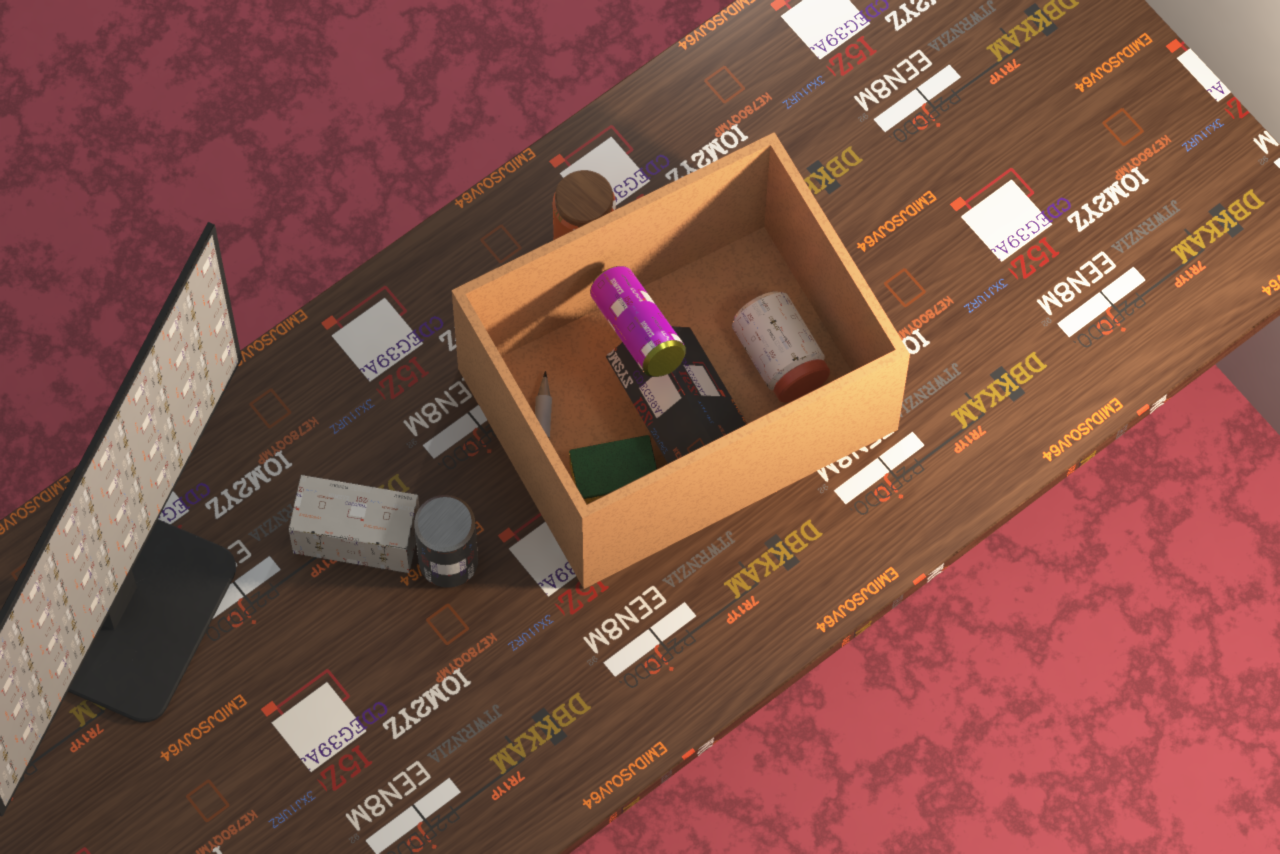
### How far away does the can at pixel (637, 321) sit from the point where this was shot? (Unit: meters)
4.81

### How far away does point (11, 77) sit from the point where this was shot? (Unit: meters)
5.81

### How far away does the monitor at pixel (109, 544) sit from the point where this was shot? (Unit: meters)
4.64

### How far away does point (565, 207) sit from the point where this was shot? (Unit: meters)
4.90

### How far away does the box at pixel (354, 524) sit from the point where this was shot? (Unit: meters)
4.82

### How far away does point (547, 393) sit from the point where this was shot? (Unit: meters)
4.94

